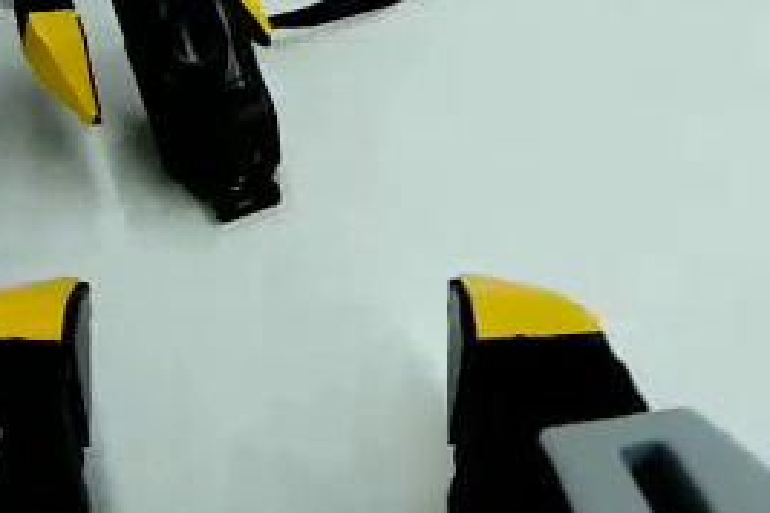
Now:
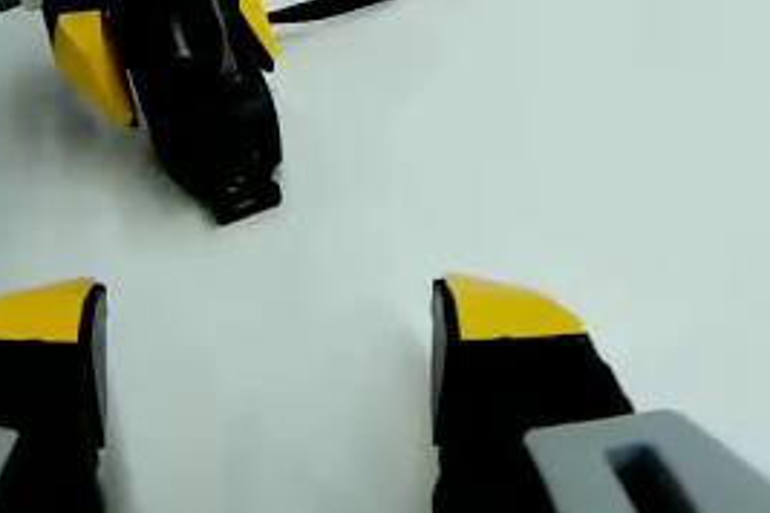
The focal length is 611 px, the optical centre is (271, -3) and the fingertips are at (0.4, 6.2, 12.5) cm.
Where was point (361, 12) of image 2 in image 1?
[355, 19]
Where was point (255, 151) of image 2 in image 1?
[256, 152]
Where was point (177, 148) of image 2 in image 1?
[178, 148]
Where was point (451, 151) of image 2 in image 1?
[443, 156]
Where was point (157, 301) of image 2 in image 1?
[156, 297]
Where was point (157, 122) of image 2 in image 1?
[159, 123]
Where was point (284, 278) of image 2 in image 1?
[281, 277]
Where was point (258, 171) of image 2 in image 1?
[258, 172]
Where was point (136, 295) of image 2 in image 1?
[130, 294]
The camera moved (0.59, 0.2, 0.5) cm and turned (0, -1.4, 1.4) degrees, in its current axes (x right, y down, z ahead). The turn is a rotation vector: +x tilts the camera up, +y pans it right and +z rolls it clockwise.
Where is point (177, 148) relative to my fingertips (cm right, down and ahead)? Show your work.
Match in image 1: (178, 148)
Lens distortion: small
With the camera's turn undone = (178, 148) rotated by (0, 1.4, -1.4) degrees = (197, 150)
Shift in x = 197 - 177 = 20 px
Pixels from centre = 197 - 271 = -74 px
Depth = (focal length · move right - pixels from centre · move ahead) / shift = (611 · 0.59 - (-74) · 0.5) / 20 = (360.49 - (-37)) / 20 = 397.49 / 20 = 19.9 cm
Right of the camera ≈ -3.2 cm
Down from the camera ≈ 5.1 cm
Offset = (right, down, depth) - fingertips = (-3.2, 5.1, 19.9) - (0.4, 6.2, 12.5) = (-3.6, -1.1, 7.4) cm
Between the fingers? no
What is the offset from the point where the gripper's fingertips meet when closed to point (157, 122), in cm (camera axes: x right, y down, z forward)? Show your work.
Match in image 1: (159, 123)
Lens distortion: too large to triangulate
Depth by eye ≈ 21.0 cm
Right of the camera ≈ -4.1 cm
Down from the camera ≈ 4.4 cm
Offset = (right, down, depth) - fingertips = (-4.1, 4.4, 21.0) - (0.4, 6.2, 12.5) = (-4.5, -1.8, 8.5) cm
Between the fingers? no
